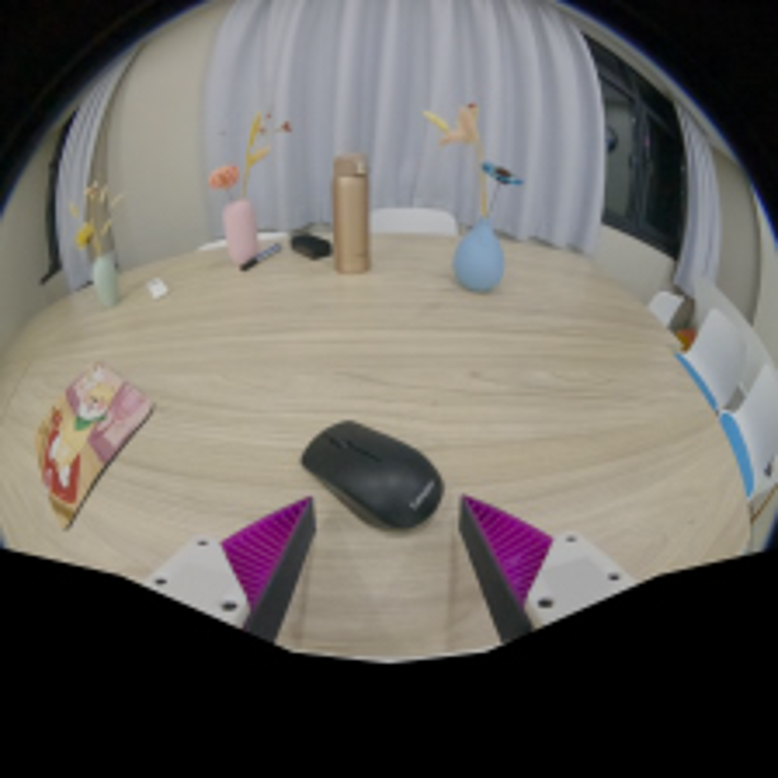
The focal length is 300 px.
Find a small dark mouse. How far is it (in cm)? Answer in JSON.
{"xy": [390, 484], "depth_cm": 18.9}
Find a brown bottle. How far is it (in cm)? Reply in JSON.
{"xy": [349, 175], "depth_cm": 39.5}
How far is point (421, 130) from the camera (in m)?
0.821
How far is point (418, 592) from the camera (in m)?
0.162
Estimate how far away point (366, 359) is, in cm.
33.5
